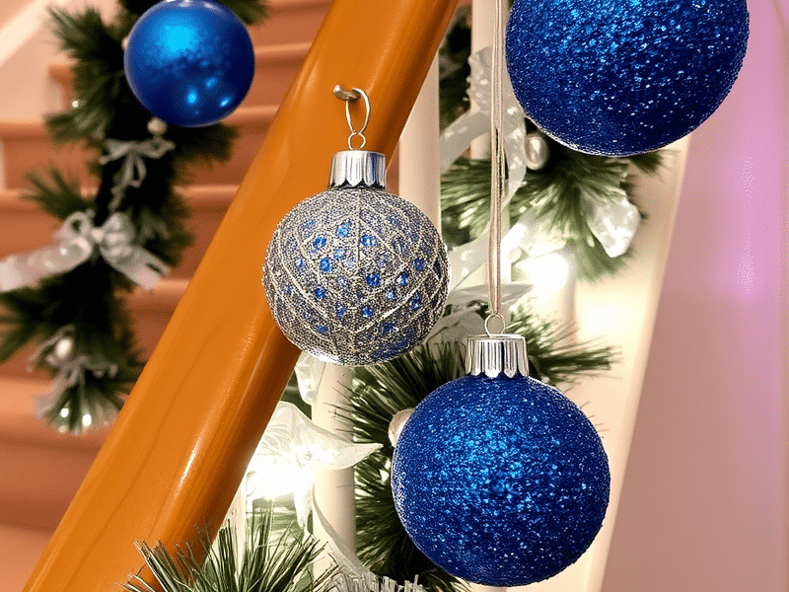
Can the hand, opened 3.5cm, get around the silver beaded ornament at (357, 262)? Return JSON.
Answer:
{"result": false}
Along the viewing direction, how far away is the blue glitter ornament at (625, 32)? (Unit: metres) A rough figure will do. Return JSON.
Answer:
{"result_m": 0.53}
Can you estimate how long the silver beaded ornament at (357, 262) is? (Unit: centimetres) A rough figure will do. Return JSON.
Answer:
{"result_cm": 12}
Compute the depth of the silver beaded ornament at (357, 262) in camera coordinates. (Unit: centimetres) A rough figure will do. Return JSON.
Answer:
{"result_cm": 56}
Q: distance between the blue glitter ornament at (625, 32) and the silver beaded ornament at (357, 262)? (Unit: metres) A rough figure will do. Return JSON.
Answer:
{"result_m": 0.15}
